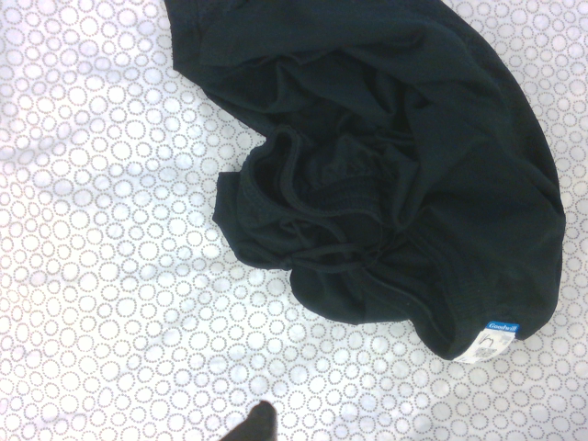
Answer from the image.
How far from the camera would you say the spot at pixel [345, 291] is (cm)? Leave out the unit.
42.9
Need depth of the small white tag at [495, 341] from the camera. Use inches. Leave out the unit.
16.7
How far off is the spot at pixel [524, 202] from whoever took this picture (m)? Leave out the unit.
0.411
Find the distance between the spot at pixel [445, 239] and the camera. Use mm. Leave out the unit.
414
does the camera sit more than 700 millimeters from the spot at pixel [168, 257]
No
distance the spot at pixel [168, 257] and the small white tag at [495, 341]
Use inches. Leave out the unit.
10.2
